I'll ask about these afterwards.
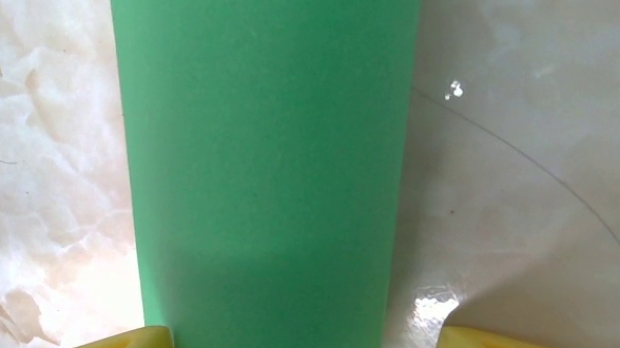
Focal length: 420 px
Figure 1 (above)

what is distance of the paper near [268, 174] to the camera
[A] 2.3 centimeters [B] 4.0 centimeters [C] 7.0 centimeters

C

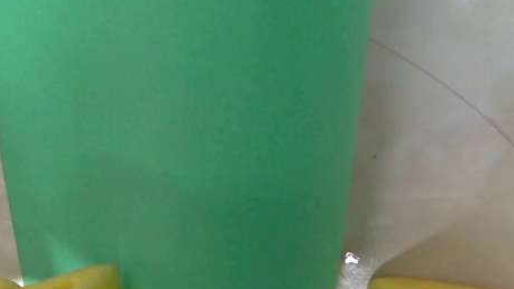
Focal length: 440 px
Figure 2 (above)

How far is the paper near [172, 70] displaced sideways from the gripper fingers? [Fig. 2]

left: 1.3 centimeters

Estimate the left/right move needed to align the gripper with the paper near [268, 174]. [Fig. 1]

left: 0.7 centimeters

